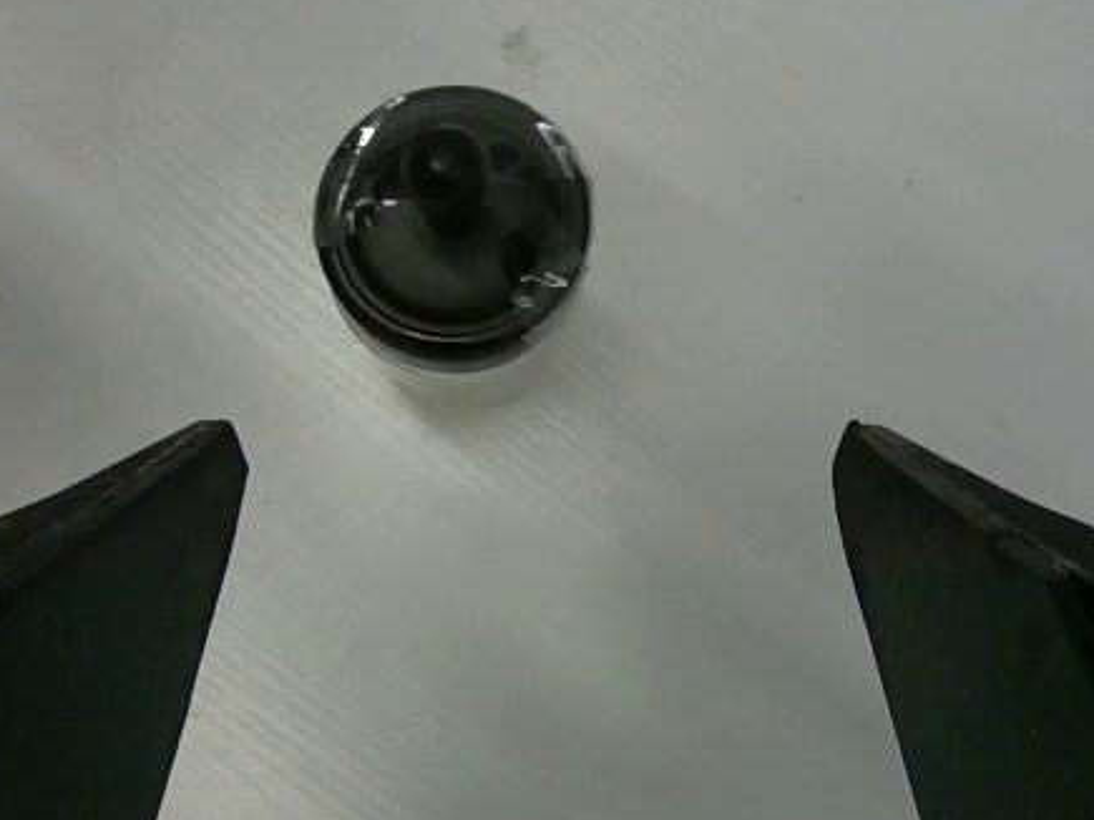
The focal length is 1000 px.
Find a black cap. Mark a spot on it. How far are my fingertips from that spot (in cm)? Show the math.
Where the fingertips would meet: pixel (532, 442), depth ≈ 14.9 cm
Black cap: pixel (453, 194), depth ≈ 19.7 cm
Ahead = object depth - fingertip depth = 19.7 - 14.9 = 4.8 cm
Right of the fingertips ≈ -1.5 cm
Down from the fingertips ≈ -4.2 cm
Distance = √(ahead² + right² + down²) = √(4.8² + (-1.5)² + (-4.2)²) = 6.6 cm
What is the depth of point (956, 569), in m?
0.104
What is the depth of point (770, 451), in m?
0.318
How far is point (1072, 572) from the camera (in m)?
0.085
